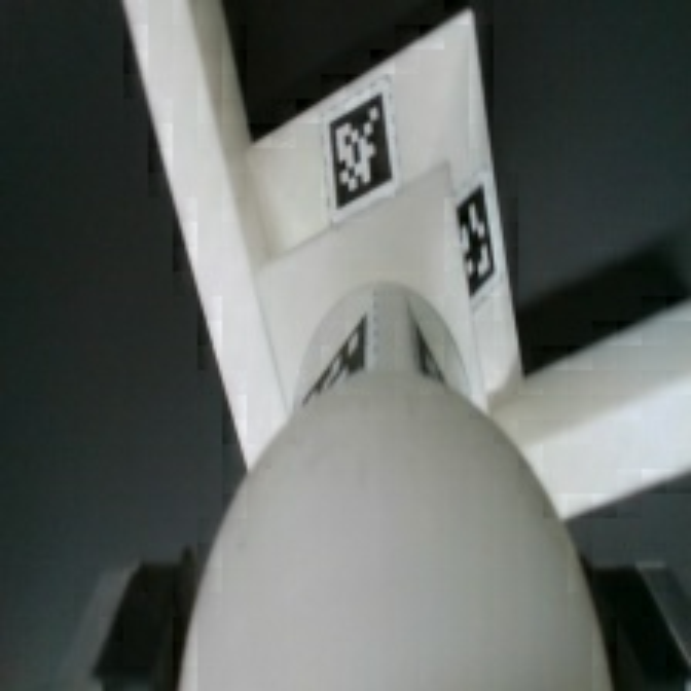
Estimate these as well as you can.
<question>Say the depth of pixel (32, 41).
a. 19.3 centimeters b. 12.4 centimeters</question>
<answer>a.</answer>
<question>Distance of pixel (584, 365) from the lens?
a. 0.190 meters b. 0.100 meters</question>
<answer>a.</answer>
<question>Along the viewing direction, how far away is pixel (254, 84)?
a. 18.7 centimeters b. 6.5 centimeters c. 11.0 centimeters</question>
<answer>a.</answer>
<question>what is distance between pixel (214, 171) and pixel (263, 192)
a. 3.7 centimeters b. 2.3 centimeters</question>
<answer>b.</answer>
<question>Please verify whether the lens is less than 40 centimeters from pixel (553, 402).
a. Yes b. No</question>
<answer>a.</answer>
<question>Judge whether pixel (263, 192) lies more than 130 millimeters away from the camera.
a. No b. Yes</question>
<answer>b.</answer>
